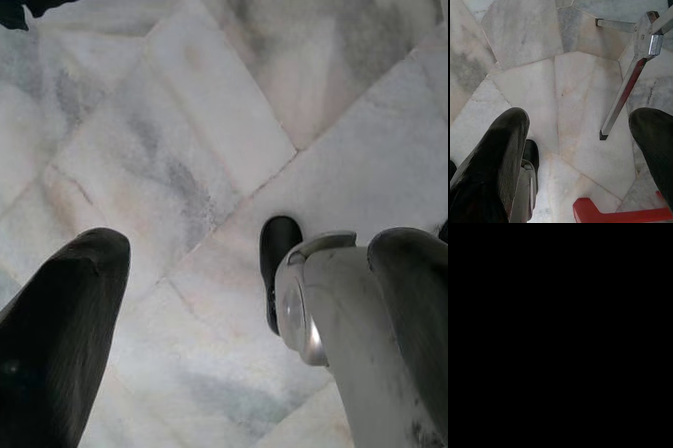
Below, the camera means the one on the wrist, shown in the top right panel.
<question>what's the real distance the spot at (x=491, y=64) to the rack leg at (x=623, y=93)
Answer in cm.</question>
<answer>Estimated: 44.7 cm.</answer>
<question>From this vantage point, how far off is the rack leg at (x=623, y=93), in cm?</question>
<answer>Close to 45.0 cm.</answer>
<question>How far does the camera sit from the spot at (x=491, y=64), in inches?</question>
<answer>25.0 in from the camera.</answer>
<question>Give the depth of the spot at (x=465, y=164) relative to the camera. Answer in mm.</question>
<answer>Depth: 58 mm.</answer>
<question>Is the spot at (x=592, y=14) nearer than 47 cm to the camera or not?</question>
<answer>Nope.</answer>
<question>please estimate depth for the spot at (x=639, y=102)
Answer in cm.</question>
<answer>The spot at (x=639, y=102) sits about 67.2 cm away.</answer>
